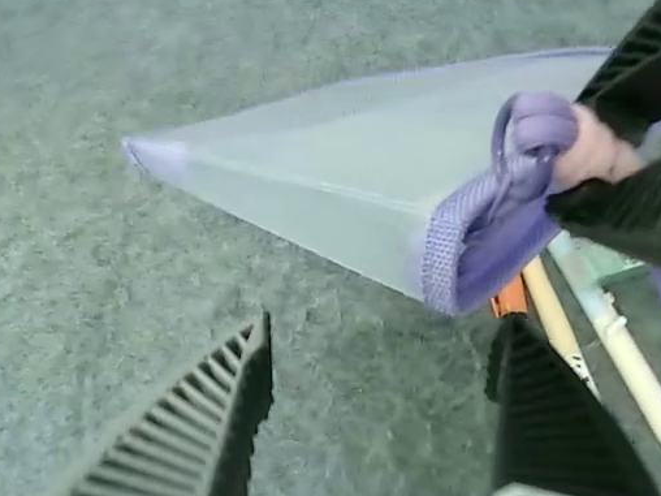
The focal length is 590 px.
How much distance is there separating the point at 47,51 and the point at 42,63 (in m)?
0.011

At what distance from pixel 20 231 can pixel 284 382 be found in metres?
0.172

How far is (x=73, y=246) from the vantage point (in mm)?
317

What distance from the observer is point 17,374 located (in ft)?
0.941

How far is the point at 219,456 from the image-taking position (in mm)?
89

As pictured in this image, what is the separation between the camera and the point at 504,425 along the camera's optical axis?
9.5 centimetres

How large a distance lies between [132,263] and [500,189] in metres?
0.233

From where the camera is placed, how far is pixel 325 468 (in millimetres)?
263

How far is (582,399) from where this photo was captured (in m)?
0.099

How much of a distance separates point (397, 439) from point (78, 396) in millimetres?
152

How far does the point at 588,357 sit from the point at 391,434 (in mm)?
100

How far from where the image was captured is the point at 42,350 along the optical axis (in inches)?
11.48

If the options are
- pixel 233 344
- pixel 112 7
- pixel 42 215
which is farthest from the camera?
pixel 112 7

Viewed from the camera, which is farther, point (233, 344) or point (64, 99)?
point (64, 99)

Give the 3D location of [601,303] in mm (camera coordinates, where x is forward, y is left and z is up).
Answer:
(282, -128, -26)

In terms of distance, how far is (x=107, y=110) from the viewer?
1.180ft

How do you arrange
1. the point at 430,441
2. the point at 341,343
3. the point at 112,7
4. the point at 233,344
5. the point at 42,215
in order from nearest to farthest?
the point at 233,344
the point at 430,441
the point at 341,343
the point at 42,215
the point at 112,7

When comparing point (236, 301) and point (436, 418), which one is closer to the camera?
point (436, 418)

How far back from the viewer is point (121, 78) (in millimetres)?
371

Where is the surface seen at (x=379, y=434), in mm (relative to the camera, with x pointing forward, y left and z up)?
(268, -22, -84)

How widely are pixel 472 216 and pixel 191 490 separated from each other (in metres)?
0.082

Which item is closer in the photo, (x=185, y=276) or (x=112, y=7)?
(x=185, y=276)

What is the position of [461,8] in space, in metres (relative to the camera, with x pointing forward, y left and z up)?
(0.386, -0.086, 0.157)
